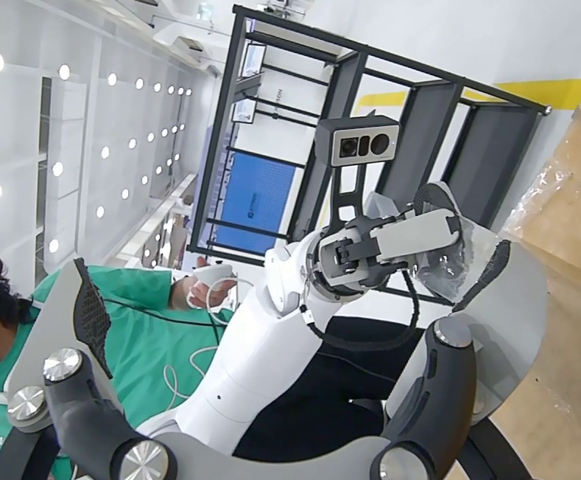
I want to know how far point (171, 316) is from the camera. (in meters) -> About 0.690 meters
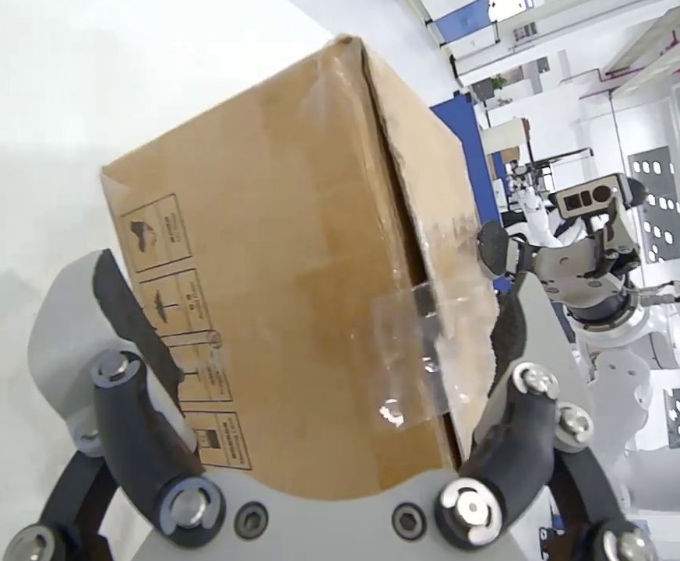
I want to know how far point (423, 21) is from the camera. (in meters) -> About 5.323 meters
